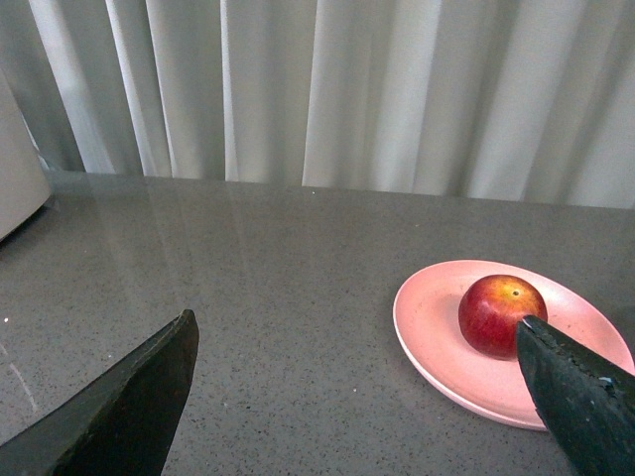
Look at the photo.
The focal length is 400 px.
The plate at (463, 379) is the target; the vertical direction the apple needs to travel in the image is down.
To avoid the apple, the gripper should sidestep left.
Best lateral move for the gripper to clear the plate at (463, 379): left.
